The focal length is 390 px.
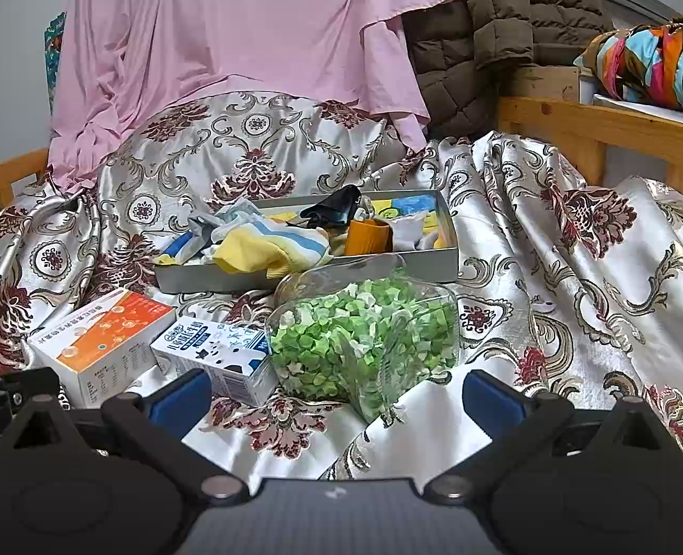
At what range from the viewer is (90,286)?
16.73 inches

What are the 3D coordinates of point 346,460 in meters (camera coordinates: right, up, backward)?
(0.003, -0.099, -0.196)

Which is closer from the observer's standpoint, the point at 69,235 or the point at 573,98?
the point at 69,235

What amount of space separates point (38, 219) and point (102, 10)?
922mm

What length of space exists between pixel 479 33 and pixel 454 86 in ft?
0.466

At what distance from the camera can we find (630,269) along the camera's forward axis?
28.6cm

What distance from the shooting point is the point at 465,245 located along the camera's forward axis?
43.9 centimetres

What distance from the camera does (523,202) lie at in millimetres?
430

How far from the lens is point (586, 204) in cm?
36.5

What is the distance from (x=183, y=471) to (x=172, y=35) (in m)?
1.287

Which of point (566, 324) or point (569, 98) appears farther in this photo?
point (569, 98)

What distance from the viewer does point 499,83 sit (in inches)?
28.94

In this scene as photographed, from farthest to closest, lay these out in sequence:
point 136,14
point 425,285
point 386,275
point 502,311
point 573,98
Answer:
point 136,14 → point 573,98 → point 386,275 → point 502,311 → point 425,285

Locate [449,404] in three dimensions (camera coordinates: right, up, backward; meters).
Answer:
(0.069, -0.081, -0.234)

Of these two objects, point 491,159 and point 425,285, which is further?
point 491,159

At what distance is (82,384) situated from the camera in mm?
234

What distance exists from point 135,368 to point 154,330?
0.133 ft

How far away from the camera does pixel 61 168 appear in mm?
736

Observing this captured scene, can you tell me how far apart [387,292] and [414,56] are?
2.500ft

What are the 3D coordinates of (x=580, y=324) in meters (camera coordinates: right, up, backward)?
(0.186, -0.036, -0.263)

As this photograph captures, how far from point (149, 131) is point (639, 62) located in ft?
3.074

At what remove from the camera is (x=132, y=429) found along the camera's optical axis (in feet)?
0.230

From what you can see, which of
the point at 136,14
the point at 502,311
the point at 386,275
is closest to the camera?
the point at 502,311
